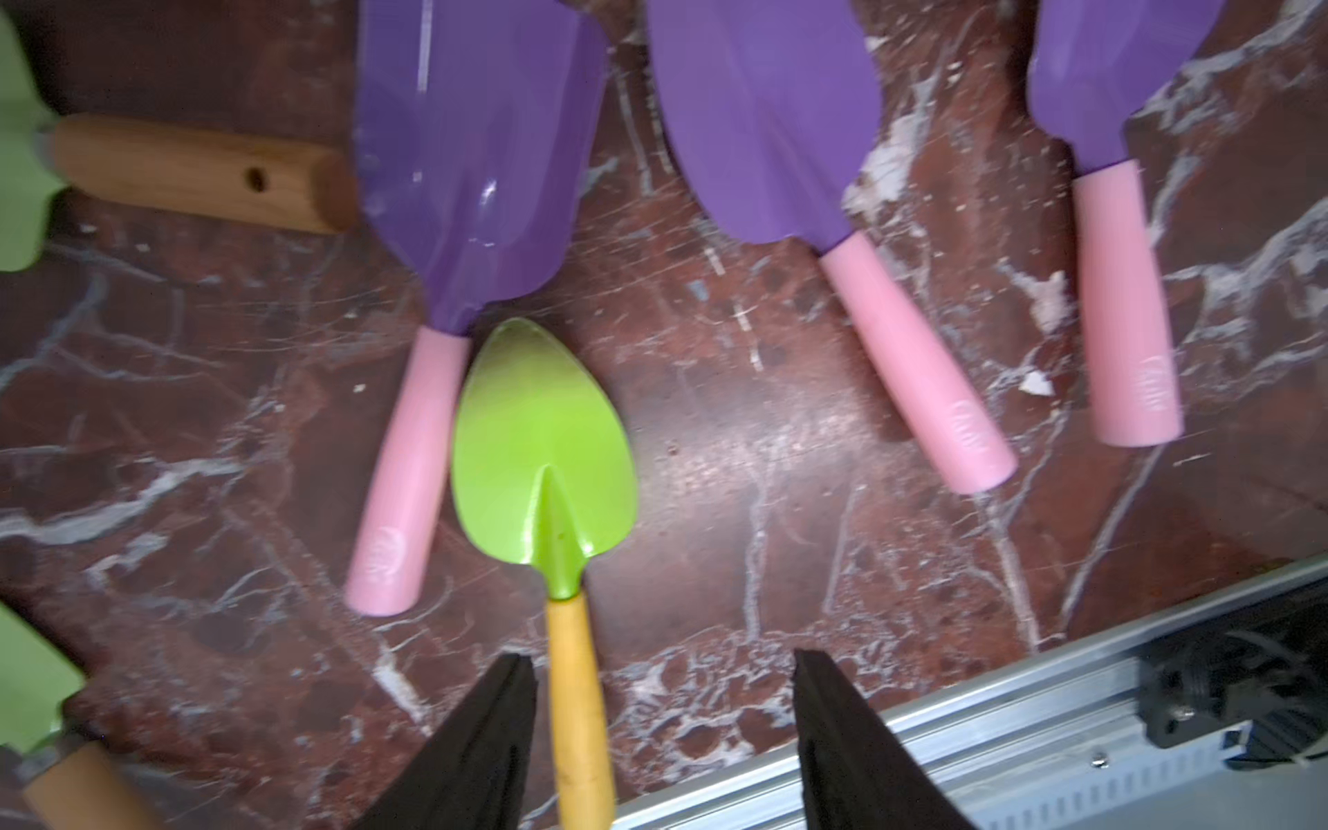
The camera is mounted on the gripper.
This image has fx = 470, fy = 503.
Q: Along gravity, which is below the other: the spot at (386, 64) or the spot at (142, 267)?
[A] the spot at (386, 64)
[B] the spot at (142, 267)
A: B
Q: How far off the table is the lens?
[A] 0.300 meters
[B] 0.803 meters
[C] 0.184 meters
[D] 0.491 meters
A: C
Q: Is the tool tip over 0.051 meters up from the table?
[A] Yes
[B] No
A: A
